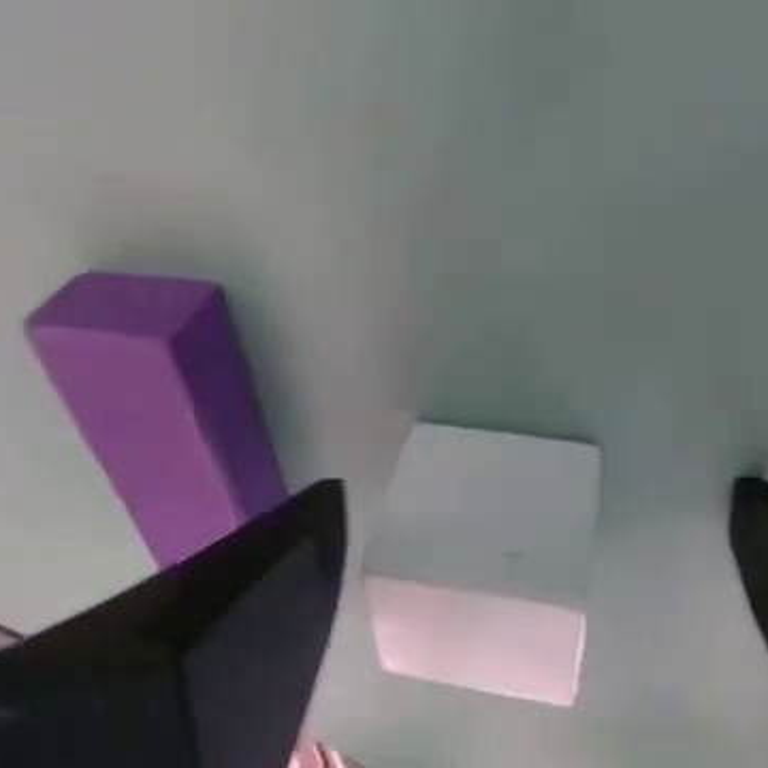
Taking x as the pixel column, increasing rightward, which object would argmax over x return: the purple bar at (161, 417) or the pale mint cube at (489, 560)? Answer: The pale mint cube
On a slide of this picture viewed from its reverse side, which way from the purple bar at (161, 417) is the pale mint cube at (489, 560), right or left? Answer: Left
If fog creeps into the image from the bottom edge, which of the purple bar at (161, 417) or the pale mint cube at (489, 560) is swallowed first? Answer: The pale mint cube
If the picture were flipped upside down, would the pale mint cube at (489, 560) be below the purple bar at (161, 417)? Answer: No
